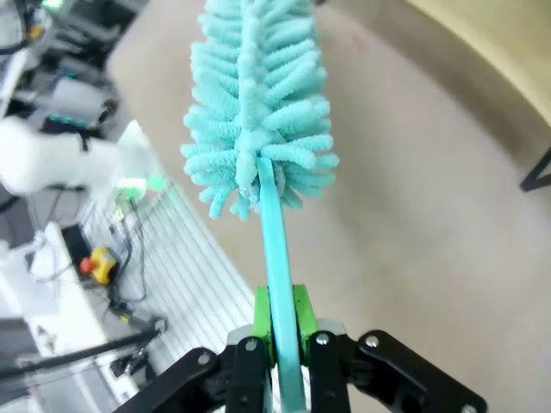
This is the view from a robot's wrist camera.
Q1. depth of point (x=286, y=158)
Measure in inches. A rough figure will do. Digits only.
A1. 6

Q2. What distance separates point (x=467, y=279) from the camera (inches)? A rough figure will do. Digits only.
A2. 12

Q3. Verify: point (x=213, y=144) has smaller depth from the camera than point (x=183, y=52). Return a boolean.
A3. True

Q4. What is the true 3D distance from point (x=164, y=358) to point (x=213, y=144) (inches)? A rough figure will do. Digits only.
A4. 25

